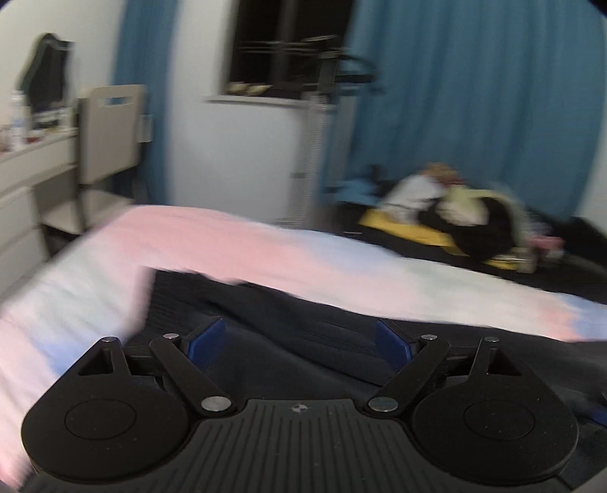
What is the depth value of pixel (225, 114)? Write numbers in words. One hundred thirty-nine centimetres.
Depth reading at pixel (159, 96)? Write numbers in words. One hundred twenty-eight centimetres.
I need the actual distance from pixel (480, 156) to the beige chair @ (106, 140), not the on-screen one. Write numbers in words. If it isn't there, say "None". One hundred seventy centimetres.
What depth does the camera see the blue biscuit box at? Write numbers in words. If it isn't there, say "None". None
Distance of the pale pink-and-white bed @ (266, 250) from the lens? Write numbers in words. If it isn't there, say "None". Forty-seven centimetres.
